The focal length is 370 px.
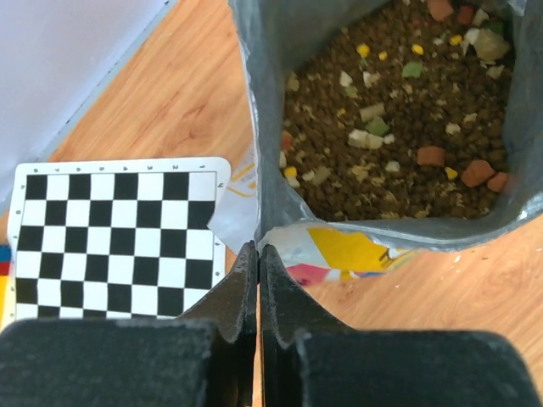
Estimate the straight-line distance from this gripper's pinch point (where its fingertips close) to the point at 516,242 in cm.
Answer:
35.9

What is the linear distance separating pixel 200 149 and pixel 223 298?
0.408 metres

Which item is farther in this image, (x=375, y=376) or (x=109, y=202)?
(x=109, y=202)

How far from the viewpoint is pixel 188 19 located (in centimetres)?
50.3

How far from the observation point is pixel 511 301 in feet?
1.262

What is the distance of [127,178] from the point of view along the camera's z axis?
494 mm

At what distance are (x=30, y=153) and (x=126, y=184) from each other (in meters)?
0.170

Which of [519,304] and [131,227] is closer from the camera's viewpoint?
[519,304]

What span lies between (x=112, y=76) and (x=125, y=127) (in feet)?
0.266

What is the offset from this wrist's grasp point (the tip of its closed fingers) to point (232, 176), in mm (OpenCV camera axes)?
(-44, -53, 315)

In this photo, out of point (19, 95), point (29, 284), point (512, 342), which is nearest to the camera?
point (512, 342)

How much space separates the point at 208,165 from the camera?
47.1 cm

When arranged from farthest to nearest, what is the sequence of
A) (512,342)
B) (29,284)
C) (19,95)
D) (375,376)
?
(29,284) → (19,95) → (512,342) → (375,376)

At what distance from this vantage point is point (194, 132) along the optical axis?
483 millimetres

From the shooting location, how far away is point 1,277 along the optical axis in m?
0.508

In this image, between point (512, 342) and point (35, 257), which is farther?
point (35, 257)

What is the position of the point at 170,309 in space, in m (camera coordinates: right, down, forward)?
(-0.128, 0.134, 0.461)

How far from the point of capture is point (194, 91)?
1.606 feet

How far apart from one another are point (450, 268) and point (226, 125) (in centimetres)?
31.3

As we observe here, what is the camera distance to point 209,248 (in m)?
0.459

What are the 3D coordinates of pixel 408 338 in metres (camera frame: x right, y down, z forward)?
(0.013, 0.013, 0.034)

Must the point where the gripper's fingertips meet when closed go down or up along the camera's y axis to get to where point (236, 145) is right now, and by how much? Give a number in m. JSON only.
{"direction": "up", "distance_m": 0.093}

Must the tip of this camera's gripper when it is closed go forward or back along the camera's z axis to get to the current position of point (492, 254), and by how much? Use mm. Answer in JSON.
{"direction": "forward", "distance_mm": 244}

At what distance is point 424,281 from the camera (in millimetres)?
405

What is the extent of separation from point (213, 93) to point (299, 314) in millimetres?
445

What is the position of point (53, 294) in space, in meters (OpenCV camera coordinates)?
(-0.304, 0.127, 0.498)

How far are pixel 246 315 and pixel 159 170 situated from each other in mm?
435
